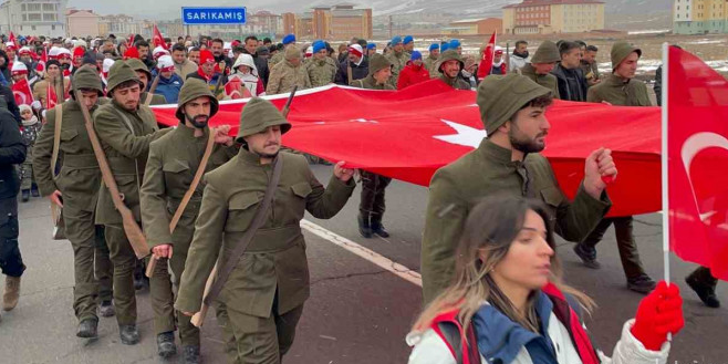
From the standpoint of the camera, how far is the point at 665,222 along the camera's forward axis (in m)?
2.31

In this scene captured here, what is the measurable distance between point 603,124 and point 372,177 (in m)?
3.42

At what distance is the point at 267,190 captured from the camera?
4143mm

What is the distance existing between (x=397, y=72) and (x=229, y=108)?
7.92 meters

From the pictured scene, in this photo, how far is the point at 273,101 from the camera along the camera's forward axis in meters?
6.97

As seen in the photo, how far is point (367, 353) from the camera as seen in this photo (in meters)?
5.10

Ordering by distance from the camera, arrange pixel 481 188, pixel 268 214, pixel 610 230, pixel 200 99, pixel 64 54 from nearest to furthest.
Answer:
1. pixel 481 188
2. pixel 268 214
3. pixel 200 99
4. pixel 610 230
5. pixel 64 54

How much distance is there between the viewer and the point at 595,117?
16.5 feet

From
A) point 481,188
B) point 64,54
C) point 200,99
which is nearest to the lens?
point 481,188

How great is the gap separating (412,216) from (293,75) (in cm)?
419

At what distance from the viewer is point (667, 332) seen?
206cm

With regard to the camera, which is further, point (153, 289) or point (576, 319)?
point (153, 289)

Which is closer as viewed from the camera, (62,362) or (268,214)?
(268,214)

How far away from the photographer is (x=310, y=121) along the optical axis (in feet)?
20.7

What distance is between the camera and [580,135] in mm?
4692

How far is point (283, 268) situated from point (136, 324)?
2.13 m

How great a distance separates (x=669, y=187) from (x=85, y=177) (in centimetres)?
463

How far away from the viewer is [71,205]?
577 centimetres

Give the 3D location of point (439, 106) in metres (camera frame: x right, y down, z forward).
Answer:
(0.72, -0.71, 6.90)

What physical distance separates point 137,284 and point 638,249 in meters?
4.80

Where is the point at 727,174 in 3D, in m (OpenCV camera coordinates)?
(1.37, -0.03, 2.73)

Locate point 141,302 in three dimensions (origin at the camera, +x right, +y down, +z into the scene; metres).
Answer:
(-1.93, 1.04, 6.38)
